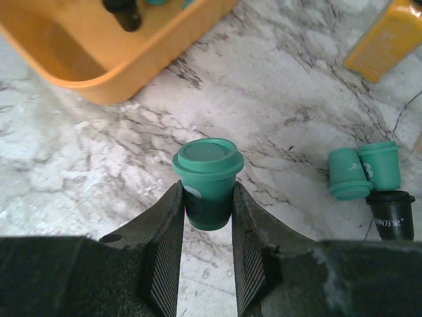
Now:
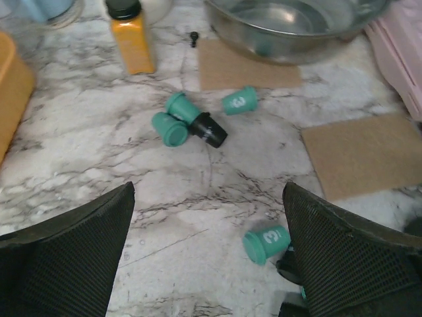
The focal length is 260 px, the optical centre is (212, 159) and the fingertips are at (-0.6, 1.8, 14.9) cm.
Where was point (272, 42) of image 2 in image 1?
out of view
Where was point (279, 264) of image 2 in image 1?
out of view
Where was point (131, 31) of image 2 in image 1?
[412, 27]
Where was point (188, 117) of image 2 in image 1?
[383, 183]
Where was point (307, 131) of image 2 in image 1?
out of view
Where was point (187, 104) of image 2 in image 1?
[394, 168]
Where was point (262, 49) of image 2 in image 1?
out of view
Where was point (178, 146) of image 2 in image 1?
[339, 200]
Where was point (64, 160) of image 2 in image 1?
[210, 119]
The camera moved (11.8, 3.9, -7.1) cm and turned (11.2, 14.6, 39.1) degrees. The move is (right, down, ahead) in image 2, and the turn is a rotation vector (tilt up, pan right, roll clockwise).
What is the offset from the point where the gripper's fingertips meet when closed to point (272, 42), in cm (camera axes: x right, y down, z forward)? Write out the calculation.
Same point in image 1: out of view, so can't triangulate
Depth by eye ≈ 32.4 cm
Right of the camera ≈ 7.6 cm
Down from the camera ≈ -14.7 cm
Offset = (right, down, depth) − fingertips = (7.6, -14.7, 32.4) − (-0.6, 1.8, 14.9) = (8.2, -16.5, 17.5) cm
Between the fingers? no
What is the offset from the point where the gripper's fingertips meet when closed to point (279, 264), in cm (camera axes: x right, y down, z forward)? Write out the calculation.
Same point in image 1: out of view, so can't triangulate
Depth by eye ≈ 26.0 cm
Right of the camera = (x − centre x) × depth / focal length = (279 − 212) × 26.0 / 260 = 6.7 cm
Down from the camera = (y − centre y) × depth / focal length = (264 − 159) × 26.0 / 260 = 10.5 cm
Offset = (right, down, depth) − fingertips = (6.7, 10.5, 26.0) − (-0.6, 1.8, 14.9) = (7.3, 8.7, 11.1) cm
Between the fingers? no
